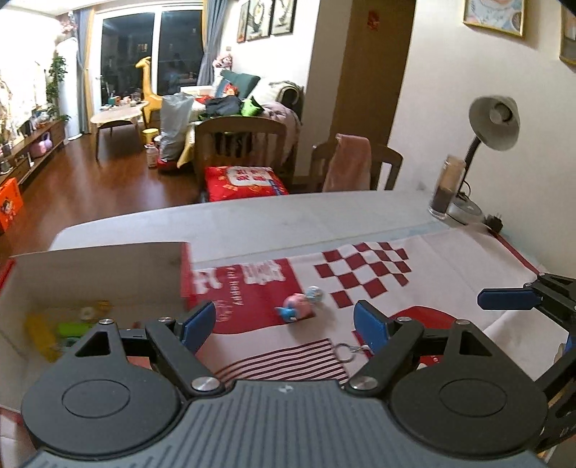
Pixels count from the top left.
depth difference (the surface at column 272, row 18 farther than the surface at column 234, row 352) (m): 1.77
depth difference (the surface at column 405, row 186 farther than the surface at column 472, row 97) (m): 0.45
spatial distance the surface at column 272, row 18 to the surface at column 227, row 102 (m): 1.14
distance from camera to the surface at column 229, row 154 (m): 1.66
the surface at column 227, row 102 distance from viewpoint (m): 2.12
